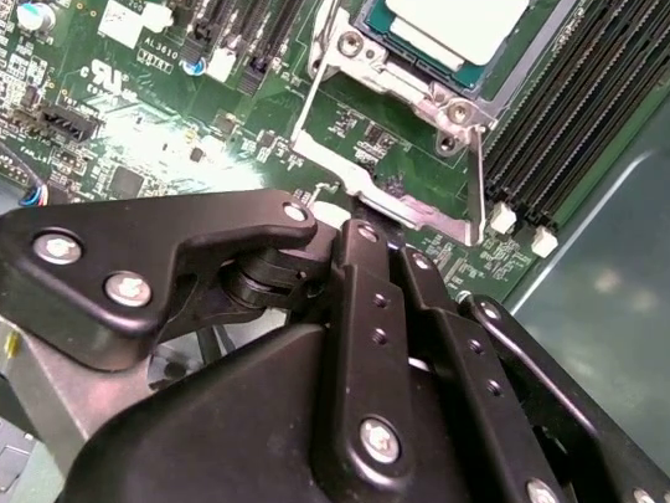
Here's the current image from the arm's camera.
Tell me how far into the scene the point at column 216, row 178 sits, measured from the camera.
Roughly 0.189 meters.
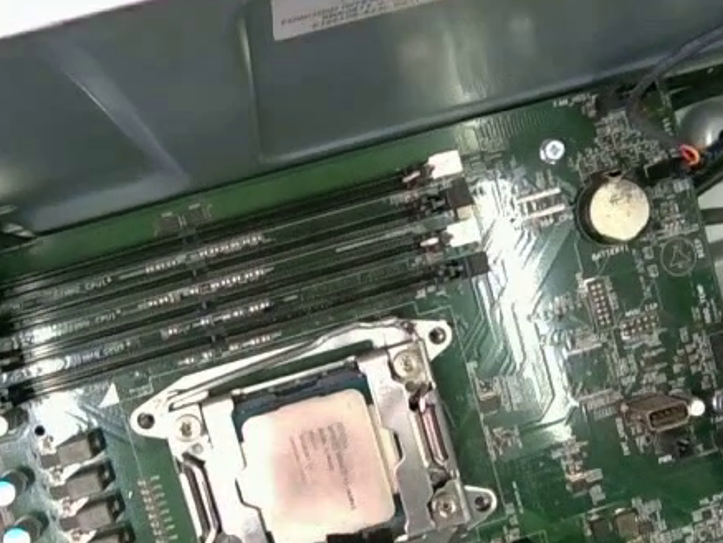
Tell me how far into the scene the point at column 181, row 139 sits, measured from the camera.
Roughly 0.146 meters.
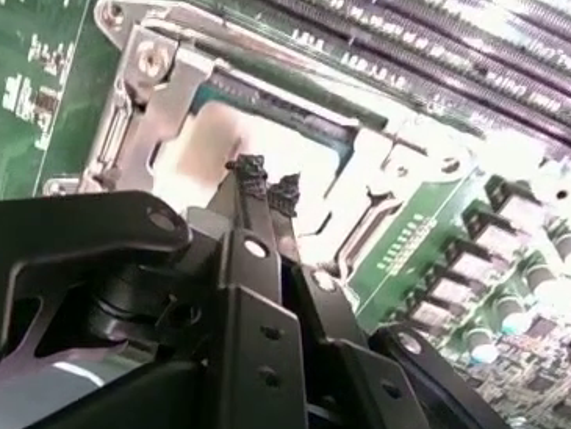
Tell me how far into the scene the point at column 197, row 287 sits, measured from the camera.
Roughly 0.110 meters.
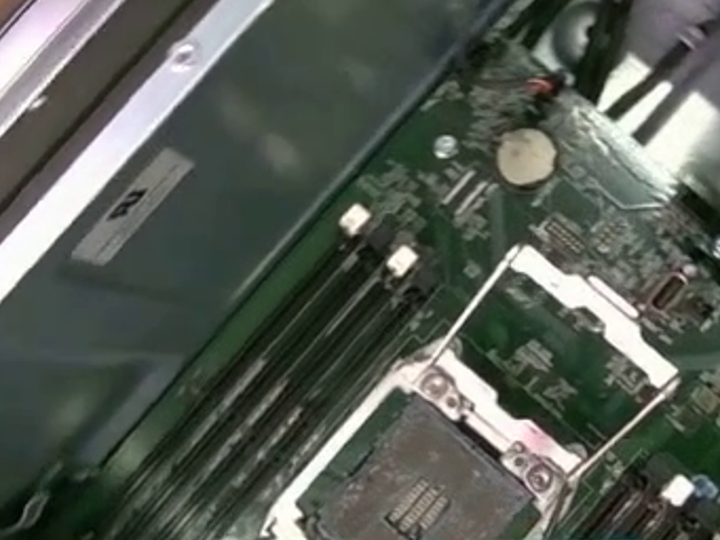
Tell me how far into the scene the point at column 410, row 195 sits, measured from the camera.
Roughly 0.290 meters.
